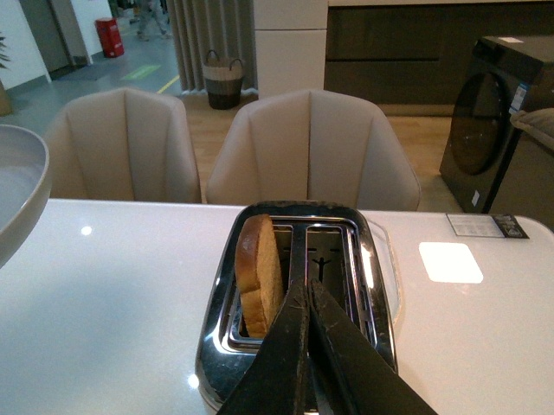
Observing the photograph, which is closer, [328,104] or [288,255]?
[288,255]

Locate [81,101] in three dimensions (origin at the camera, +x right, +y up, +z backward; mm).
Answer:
(-521, 294, -911)

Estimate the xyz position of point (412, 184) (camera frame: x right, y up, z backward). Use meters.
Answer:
(0.303, 0.061, -0.770)

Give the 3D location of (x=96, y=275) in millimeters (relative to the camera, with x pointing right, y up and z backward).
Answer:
(-309, -109, -585)

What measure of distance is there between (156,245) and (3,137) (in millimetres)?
403

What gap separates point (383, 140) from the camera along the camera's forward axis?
80.8 centimetres

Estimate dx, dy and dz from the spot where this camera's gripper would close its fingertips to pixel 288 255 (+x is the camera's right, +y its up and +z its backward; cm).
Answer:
(0.4, -2.5, -27.4)

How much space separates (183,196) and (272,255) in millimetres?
599

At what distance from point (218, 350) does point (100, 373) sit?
0.932 feet

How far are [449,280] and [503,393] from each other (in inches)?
7.26

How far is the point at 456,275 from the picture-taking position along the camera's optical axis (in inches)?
22.54

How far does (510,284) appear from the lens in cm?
55.5

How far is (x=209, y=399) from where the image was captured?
234mm

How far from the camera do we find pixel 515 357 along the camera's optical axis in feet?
1.488

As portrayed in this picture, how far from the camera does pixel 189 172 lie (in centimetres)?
85.7

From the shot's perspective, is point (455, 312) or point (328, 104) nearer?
point (455, 312)

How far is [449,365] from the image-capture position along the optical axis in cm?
44.5

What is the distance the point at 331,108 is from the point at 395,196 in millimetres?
262

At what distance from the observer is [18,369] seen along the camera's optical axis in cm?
44.8

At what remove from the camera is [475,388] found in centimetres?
42.0

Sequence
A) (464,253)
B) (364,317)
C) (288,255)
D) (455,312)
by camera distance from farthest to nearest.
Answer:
(464,253) > (455,312) > (288,255) > (364,317)

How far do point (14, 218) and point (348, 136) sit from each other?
2.457 ft

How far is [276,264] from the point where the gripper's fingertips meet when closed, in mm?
256

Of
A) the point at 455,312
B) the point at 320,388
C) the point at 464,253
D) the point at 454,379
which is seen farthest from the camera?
the point at 464,253

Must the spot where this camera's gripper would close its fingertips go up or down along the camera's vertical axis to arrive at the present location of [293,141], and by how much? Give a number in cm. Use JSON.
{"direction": "up", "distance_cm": 19.7}

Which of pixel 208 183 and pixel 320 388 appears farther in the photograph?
pixel 208 183

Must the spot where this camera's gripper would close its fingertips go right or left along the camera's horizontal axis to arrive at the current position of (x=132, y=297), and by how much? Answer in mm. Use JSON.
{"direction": "left", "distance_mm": 238}
